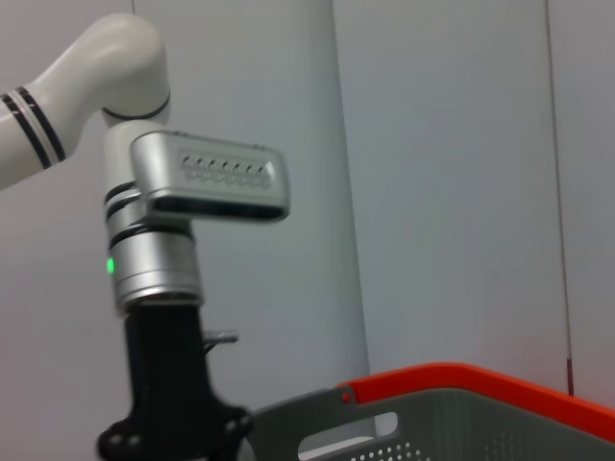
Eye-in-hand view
Which object lies further away from the lens, the point at (369, 324) or the point at (568, 217)?
1. the point at (568, 217)
2. the point at (369, 324)
=> 2
Looking at this photo, what's the depth of the point at (434, 91)?
1. 17.2 inches
2. 25.8 inches
3. 38.6 inches
=> 2
Which is nearest the camera out of the point at (356, 326) and the point at (539, 346)?
1. the point at (539, 346)
2. the point at (356, 326)
=> 1
Measure the point at (403, 89) to the point at (568, 217), straight line.
1. 19.7 inches
2. 11.1 inches
3. 6.3 inches
=> 2
What is the direct line distance between the point at (369, 324) and the point at (434, 91)?
1. 49.5 inches
2. 14.7 inches
3. 27.0 inches
4. 8.0 inches
=> 2
please estimate depth for the point at (403, 89)
1. 27.8 inches
2. 13.8 inches
=> 1
Can you tell how far the point at (459, 293) is from the camera?
1. 12.5 inches
2. 26.2 inches
=> 2
What is the true 3D distance from the point at (356, 326) to the point at (459, 293)?
1. 5.4 inches
2. 10.4 inches
=> 2
